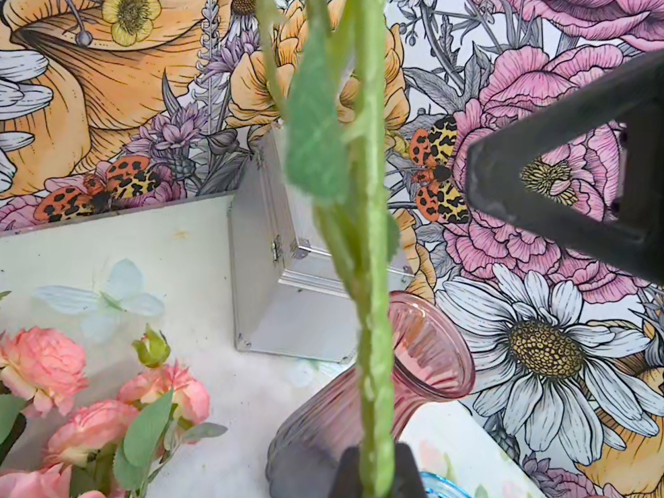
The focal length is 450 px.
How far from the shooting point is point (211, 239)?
2.201 ft

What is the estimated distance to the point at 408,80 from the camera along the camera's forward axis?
68.6 centimetres

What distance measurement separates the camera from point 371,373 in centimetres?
7.5

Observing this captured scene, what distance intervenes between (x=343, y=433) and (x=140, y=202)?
17.34 inches

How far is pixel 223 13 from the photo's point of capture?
535 mm

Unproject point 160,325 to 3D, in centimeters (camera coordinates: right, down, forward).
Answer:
(-18.7, 7.7, 53.4)

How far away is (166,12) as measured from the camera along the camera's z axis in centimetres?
48.5

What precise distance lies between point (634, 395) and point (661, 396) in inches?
1.27

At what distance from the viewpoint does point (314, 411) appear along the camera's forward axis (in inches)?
16.72

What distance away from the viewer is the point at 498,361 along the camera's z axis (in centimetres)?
70.3

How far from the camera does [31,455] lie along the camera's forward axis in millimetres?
398

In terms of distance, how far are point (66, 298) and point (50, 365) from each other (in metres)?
0.152

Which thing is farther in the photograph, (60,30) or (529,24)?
(529,24)

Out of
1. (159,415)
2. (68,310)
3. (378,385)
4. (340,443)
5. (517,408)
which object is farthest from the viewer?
(517,408)

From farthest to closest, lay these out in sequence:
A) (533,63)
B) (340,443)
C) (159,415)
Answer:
(533,63) > (340,443) > (159,415)

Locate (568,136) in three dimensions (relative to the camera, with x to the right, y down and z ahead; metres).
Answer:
(0.062, -0.028, 0.110)

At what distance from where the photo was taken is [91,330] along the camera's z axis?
0.491 m

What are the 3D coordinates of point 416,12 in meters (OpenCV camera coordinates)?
(0.128, -0.336, 0.655)

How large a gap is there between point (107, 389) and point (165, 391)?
7.6cm

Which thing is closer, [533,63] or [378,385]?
[378,385]

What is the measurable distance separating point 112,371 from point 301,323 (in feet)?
0.628

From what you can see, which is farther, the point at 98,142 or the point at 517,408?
the point at 517,408

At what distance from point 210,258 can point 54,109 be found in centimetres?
24.4
